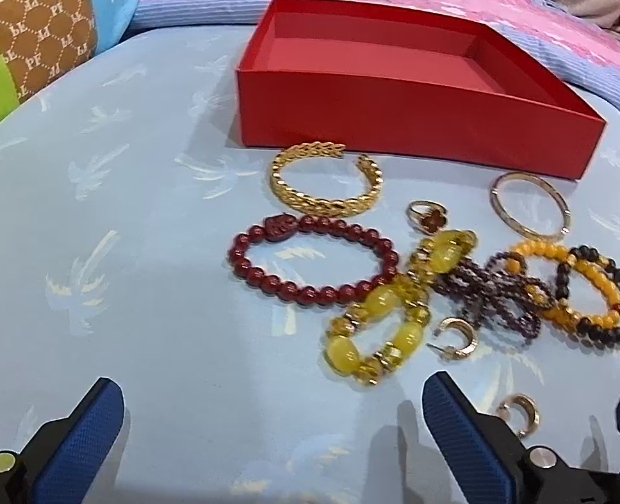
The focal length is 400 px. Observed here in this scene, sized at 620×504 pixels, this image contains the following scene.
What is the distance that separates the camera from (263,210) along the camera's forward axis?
0.631 feet

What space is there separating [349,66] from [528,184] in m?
0.192

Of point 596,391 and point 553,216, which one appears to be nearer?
point 596,391

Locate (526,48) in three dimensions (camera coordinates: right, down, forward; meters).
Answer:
(0.280, -0.255, 0.396)

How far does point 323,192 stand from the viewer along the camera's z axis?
0.204 meters

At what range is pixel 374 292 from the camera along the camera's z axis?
0.501ft

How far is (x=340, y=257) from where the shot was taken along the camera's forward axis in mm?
174

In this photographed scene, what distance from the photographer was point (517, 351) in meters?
0.144

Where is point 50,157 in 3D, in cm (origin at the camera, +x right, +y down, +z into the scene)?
(-17.3, -6.6, 21.9)

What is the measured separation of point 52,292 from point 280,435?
0.387 ft

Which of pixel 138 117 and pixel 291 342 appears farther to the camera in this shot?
pixel 138 117

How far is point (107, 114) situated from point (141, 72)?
3.57 inches

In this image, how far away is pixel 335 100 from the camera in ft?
0.667

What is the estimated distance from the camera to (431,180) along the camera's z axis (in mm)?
217

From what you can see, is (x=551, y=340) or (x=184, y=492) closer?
(x=184, y=492)

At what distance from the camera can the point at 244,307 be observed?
15.3 centimetres

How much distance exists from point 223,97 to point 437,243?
20.2 cm

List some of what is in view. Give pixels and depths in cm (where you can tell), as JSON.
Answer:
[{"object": "dark red bead bracelet", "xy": [310, 259]}, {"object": "shallow red box", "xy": [409, 119], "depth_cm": 21.1}, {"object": "braided gold cuff", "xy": [324, 179], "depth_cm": 21.2}, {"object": "small gold ring", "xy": [423, 216]}, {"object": "pale blue cloth", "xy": [12, 298], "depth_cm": 14.3}, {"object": "chunky yellow bead bracelet", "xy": [381, 327]}]
